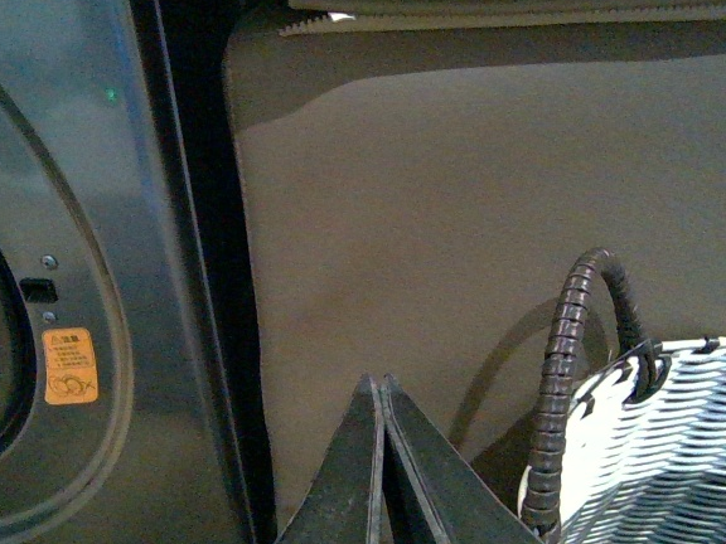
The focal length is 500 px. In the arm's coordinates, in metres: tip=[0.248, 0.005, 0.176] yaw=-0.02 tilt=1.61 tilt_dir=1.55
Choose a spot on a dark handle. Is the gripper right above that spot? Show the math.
Dark handle: at (542, 498)
Spot straight below the gripper: (362, 386)
Error right in the image: about 0.065 m
Error up in the image: about 0.038 m (as if seen from straight overhead; perspective puts the point's pixel below the landing spot)
Image right, in the arm's axes = (cos(yaw), sin(yaw)) = (cos(-0.02), sin(-0.02)) = (1.000, -0.020)
Image up, in the arm's axes = (-sin(yaw), cos(yaw)) = (0.020, 1.000)
Move = error right * image right + error up * image up = 0.065 * (1.000, -0.020) + 0.038 * (0.020, 1.000) = (0.066, 0.037) m
Target = tip + move = (0.248, 0.005) + (0.066, 0.037) = (0.314, 0.042) m
Length of the move = sqrt(0.066^2 + 0.037^2) = 0.076 m
Lined up (within 0.02 m)? 0.076 >= 0.02, so no
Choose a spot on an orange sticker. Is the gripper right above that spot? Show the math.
Orange sticker: at (72, 375)
Spot straight below the gripper: (362, 386)
Error right in the image: about -0.172 m
Error up in the image: about 0.171 m
Image right, in the arm's axes = (cos(yaw), sin(yaw)) = (cos(-0.02), sin(-0.02)) = (1.000, -0.020)
Image up, in the arm's axes = (-sin(yaw), cos(yaw)) = (0.020, 1.000)
Move = error right * image right + error up * image up = -0.172 * (1.000, -0.020) + 0.171 * (0.020, 1.000) = (-0.169, 0.174) m
Target = tip + move = (0.248, 0.005) + (-0.169, 0.174) = (0.079, 0.179) m
Length of the move = sqrt((-0.169)^2 + 0.174^2) = 0.243 m
Lined up (within 0.02 m)? 0.243 >= 0.02, so no
